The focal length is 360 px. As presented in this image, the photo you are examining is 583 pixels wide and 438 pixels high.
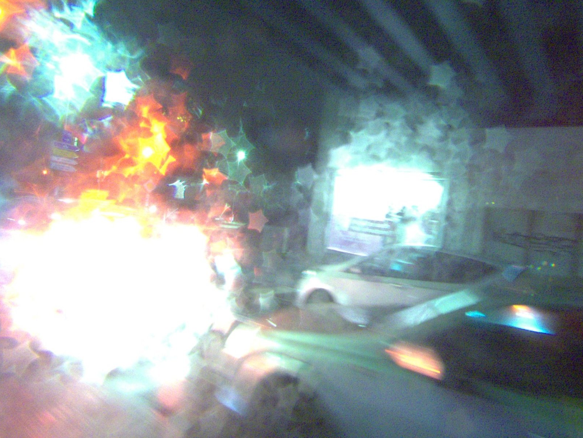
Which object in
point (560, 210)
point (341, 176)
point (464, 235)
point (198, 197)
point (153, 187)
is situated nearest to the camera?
point (560, 210)

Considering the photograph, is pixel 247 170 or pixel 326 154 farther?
pixel 247 170

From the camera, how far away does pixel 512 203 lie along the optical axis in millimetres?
9486

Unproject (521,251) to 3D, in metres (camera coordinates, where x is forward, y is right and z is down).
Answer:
(9.28, 6.17, 0.83)

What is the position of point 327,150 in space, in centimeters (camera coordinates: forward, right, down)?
(1290, 128, -235)

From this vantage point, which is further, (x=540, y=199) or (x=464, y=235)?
(x=464, y=235)

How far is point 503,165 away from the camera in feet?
31.8

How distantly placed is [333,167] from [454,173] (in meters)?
4.05

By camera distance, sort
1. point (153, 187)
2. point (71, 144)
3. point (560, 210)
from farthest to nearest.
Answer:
point (71, 144), point (153, 187), point (560, 210)

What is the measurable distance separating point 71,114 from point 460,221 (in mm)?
28513

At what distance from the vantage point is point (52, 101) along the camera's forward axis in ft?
88.9

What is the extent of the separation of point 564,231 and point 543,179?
1410mm

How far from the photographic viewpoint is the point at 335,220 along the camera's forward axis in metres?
12.4

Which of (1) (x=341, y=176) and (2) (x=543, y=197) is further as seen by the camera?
(1) (x=341, y=176)

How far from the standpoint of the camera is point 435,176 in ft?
34.3

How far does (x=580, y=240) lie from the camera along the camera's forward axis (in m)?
8.56

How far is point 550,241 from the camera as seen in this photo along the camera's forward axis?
8895 millimetres

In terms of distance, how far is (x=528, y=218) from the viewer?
9.24 meters

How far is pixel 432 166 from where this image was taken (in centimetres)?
1075

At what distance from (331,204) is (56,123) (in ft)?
80.3

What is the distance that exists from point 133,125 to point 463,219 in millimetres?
61267

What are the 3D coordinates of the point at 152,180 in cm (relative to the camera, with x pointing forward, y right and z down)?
(1473, -553, -148)

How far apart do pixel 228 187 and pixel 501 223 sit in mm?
63290
